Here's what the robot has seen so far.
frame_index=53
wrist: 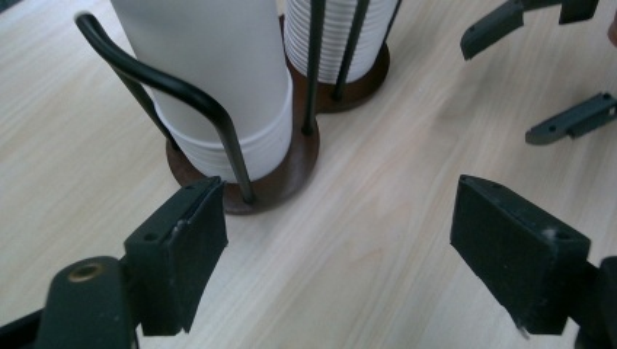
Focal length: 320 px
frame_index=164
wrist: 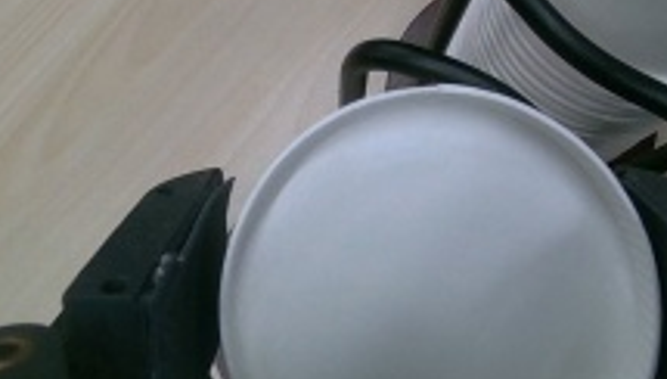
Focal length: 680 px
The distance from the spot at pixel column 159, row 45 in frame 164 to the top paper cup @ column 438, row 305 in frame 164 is 21.8 cm.
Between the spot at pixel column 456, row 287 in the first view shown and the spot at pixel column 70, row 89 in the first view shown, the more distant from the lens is the spot at pixel column 70, row 89 in the first view shown.
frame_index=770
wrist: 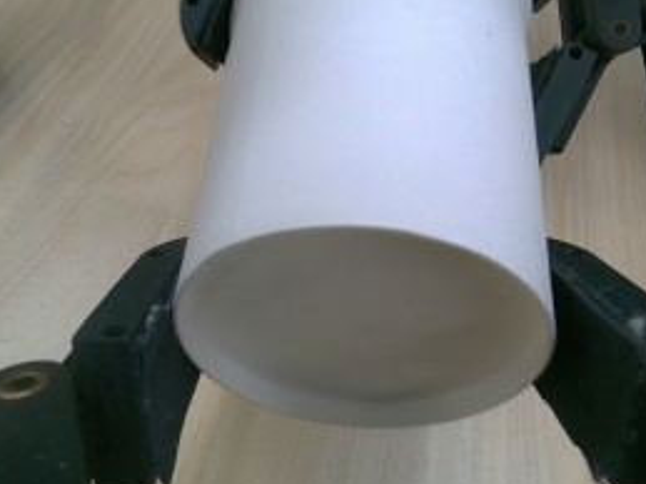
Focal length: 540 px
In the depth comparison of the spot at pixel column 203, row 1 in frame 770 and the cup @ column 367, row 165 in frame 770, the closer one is the cup @ column 367, row 165 in frame 770.
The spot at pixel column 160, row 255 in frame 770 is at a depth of 8.8 cm.
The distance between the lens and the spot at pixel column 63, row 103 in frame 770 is 19.8 cm.
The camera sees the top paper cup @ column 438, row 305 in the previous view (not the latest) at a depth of 8.4 cm.
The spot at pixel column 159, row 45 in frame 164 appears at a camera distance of 27.2 cm.
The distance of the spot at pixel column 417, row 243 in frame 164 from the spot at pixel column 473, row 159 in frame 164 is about 1.3 cm.
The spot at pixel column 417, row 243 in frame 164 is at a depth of 8.6 cm.
